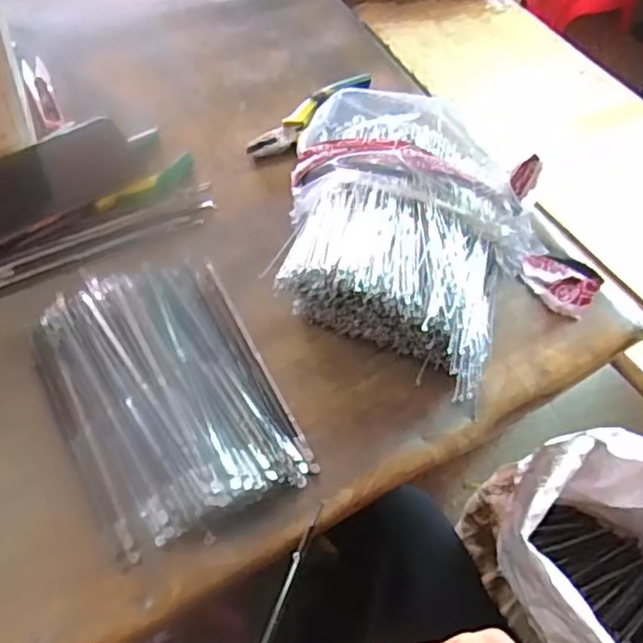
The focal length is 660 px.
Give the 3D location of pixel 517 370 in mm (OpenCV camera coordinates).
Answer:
(154, 38, 520)

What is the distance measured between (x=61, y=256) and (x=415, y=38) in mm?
787

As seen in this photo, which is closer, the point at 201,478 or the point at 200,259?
the point at 201,478

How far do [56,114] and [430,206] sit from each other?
13.89 inches

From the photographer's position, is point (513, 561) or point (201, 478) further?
point (513, 561)

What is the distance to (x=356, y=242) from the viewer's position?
477 millimetres

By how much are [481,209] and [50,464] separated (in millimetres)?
363

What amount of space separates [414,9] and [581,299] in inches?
31.02

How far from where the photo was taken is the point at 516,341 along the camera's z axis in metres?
0.537

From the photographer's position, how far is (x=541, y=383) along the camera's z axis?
1.697ft

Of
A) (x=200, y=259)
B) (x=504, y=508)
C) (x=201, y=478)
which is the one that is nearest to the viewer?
(x=201, y=478)

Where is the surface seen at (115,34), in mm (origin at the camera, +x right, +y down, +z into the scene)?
(-204, -283, 655)

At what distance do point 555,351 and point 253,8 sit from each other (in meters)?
0.475

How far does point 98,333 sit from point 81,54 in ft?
1.063

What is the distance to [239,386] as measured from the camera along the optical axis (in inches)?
18.06

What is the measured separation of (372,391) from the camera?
495 mm

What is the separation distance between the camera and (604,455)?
1.856 ft

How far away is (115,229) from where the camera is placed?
537 mm

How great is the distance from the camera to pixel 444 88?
1023mm

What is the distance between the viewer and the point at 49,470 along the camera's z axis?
0.437 metres

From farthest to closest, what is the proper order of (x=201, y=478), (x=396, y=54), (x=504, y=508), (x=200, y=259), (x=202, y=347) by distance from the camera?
(x=396, y=54), (x=504, y=508), (x=200, y=259), (x=202, y=347), (x=201, y=478)

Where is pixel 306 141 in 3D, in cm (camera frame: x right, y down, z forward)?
(-1.3, -15.5, 57.2)

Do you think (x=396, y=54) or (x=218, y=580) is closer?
(x=218, y=580)
